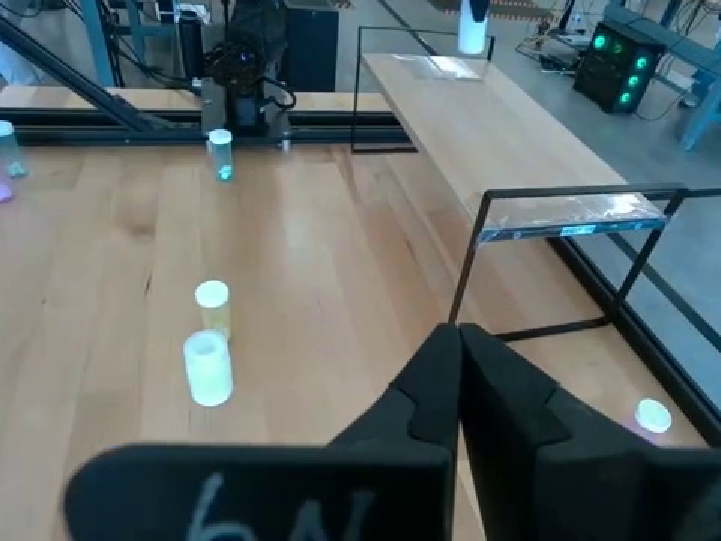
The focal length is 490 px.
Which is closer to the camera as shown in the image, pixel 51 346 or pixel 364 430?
pixel 364 430

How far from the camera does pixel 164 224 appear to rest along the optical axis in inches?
22.84

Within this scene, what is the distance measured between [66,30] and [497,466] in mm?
3833

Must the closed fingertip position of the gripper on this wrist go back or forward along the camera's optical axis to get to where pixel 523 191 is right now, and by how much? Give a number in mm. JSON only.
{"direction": "forward", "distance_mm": 261}

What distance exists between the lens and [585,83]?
3.647 m

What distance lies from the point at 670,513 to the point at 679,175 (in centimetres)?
345.8

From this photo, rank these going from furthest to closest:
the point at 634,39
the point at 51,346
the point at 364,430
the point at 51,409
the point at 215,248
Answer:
the point at 634,39, the point at 215,248, the point at 51,346, the point at 51,409, the point at 364,430

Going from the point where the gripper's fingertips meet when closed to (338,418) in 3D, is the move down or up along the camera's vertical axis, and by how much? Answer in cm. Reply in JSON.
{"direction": "down", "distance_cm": 10.8}

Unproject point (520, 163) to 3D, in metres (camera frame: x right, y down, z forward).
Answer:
(0.163, -0.110, 0.474)

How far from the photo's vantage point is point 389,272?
55.4cm

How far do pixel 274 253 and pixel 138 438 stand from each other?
24.3 cm

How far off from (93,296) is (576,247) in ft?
1.814

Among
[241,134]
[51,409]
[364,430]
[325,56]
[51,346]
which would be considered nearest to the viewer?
[364,430]

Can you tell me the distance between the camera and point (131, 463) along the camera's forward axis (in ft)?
0.116

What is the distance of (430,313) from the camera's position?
51.3 centimetres

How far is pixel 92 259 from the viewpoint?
52.7cm

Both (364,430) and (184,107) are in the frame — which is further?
(184,107)

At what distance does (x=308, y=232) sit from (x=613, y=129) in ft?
10.889

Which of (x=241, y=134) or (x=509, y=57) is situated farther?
(x=509, y=57)

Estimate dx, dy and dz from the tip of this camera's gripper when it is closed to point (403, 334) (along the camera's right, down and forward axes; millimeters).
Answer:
(24, 47, 379)

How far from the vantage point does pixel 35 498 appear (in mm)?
348

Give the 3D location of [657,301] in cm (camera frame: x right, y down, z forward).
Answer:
(123.4, 12.8, 187.8)

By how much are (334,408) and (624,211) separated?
1.033ft

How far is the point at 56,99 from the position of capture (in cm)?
76.2

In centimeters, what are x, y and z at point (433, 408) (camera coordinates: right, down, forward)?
(1.0, 1.9, 6.6)

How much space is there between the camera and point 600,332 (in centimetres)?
51.2

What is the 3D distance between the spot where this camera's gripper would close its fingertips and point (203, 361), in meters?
0.303
